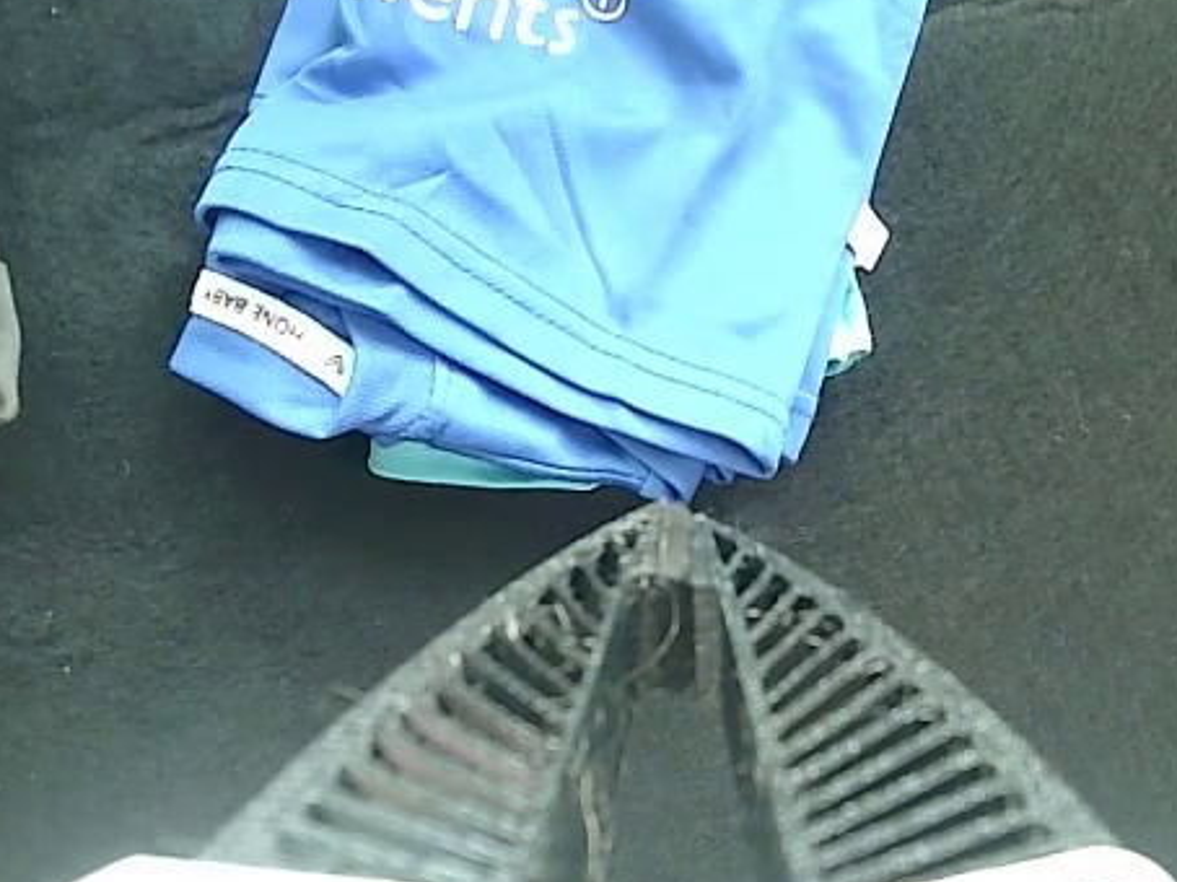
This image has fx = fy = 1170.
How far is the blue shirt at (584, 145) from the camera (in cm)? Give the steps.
Real size ≈ 16.0 cm
Endpoints: (275, 35), (851, 241)
Size in pixels = √((851 - 275)² + (241 - 35)²) = 612 px
Distance from the camera = focal length · real size / size in pixels = 1170 · 16.0 / 612 = 30.6 cm
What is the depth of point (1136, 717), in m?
0.393
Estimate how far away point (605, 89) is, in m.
0.308
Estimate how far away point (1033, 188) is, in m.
0.402
